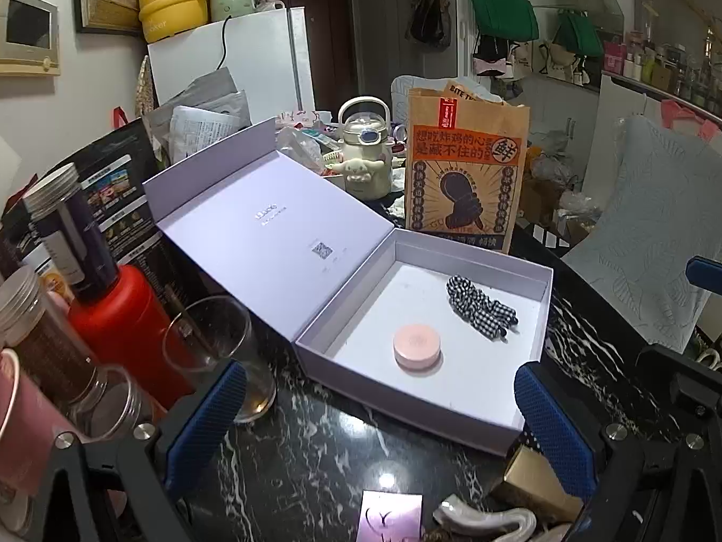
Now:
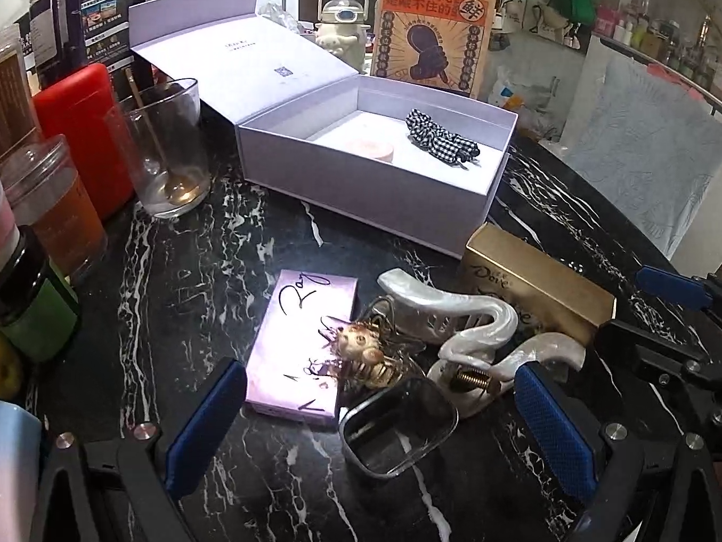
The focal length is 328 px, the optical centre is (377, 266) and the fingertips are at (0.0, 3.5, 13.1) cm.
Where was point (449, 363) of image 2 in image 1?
out of view
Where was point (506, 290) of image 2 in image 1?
[530, 500]
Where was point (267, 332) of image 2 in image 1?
out of view
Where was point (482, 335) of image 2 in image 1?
[509, 540]
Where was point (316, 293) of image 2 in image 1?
[393, 513]
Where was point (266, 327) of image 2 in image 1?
[360, 540]
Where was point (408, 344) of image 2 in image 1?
out of view
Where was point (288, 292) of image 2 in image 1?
[372, 512]
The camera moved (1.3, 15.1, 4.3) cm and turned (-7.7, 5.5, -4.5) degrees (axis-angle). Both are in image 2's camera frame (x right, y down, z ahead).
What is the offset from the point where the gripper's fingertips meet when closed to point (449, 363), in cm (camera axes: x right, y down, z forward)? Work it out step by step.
Same point in image 1: out of view, so can't triangulate
Depth ≈ 14.2 cm
Right of the camera ≈ 3.3 cm
Down from the camera ≈ 4.4 cm
From the fingertips = (right, down, depth) - fingertips = (3.3, 4.4, 14.2) - (0.0, 3.5, 13.1) = (3.3, 0.9, 1.1) cm
If I closed now, would that point be between the fingertips? maybe
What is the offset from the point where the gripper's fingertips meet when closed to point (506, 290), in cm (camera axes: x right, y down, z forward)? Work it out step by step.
Same point in image 1: (530, 500)
Lens distortion: too large to triangulate
Depth ≈ 17.8 cm
Right of the camera ≈ 7.4 cm
Down from the camera ≈ 1.4 cm
From the fingertips = (right, down, depth) - fingertips = (7.4, 1.4, 17.8) - (0.0, 3.5, 13.1) = (7.4, -2.1, 4.7) cm
If I closed now, would that point be between the fingertips? no
